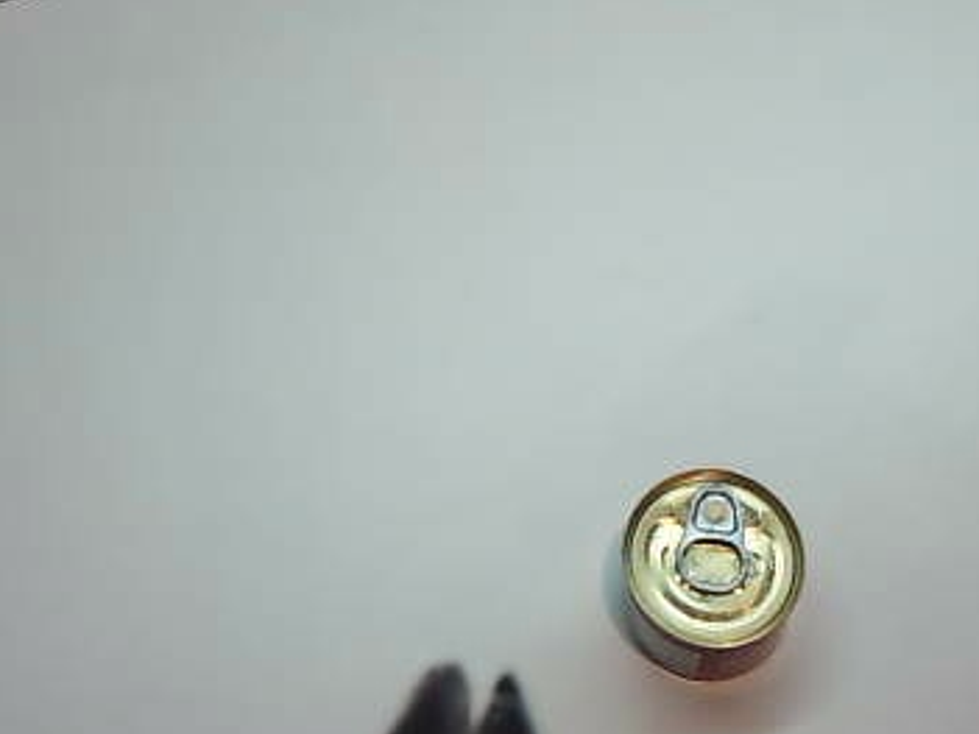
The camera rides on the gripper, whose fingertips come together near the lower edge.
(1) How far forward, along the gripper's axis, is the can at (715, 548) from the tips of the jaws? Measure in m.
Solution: About 0.20 metres.
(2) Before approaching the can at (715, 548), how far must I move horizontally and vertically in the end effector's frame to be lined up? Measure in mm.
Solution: Right by 39 millimetres / down by 169 millimetres.
